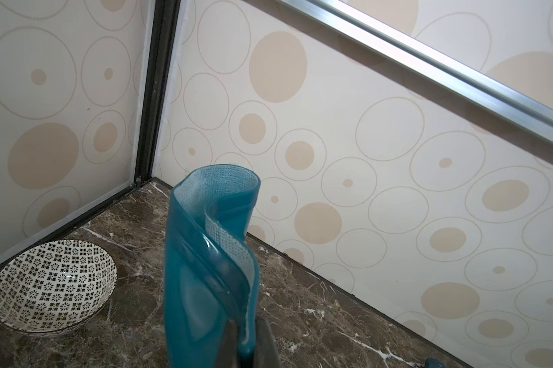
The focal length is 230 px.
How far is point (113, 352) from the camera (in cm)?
29.0
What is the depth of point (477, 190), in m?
0.402
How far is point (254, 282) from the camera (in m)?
0.098
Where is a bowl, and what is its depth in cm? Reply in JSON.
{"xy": [52, 282], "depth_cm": 30.5}
